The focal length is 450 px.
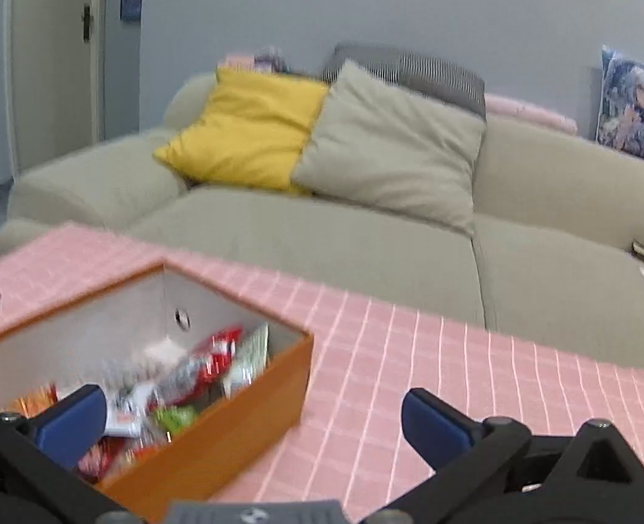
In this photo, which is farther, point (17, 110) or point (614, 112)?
point (17, 110)

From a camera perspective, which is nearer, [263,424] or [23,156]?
[263,424]

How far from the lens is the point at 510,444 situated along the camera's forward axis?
0.265ft

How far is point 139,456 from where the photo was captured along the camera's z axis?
1.100 ft

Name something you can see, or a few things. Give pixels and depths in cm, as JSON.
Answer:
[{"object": "yellow cushion", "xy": [257, 135], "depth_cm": 111.3}]

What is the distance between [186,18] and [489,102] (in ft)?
3.50

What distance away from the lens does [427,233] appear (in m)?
0.97

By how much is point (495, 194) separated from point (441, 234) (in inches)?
13.54

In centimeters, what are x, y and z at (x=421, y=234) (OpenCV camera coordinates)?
(21.2, -5.9, 96.4)

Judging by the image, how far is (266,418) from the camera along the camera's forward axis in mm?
384

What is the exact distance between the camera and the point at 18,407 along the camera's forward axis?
33.9 centimetres

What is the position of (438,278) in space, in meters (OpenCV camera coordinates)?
(0.209, 0.029, 0.809)

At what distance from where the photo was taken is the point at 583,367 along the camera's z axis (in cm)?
60.3

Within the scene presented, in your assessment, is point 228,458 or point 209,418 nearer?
point 209,418

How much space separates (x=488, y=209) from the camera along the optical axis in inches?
48.09

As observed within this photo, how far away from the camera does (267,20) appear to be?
4.572 ft

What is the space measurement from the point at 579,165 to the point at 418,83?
0.54 metres

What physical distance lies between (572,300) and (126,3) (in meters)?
2.78
